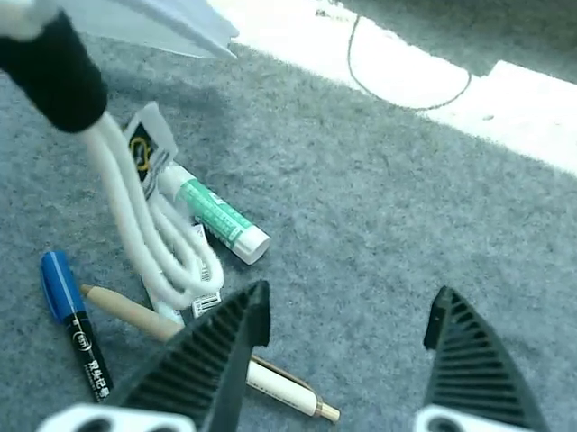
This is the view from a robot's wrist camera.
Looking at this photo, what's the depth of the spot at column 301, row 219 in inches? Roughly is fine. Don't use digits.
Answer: ten inches
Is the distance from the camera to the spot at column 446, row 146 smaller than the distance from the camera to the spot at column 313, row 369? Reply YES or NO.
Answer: NO
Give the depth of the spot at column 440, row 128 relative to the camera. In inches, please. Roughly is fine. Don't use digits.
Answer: eleven inches
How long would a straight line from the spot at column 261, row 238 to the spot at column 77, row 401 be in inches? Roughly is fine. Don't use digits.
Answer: five inches
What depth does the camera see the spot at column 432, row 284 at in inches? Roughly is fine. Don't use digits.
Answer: nine inches
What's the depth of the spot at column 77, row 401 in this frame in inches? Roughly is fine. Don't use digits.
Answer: eight inches
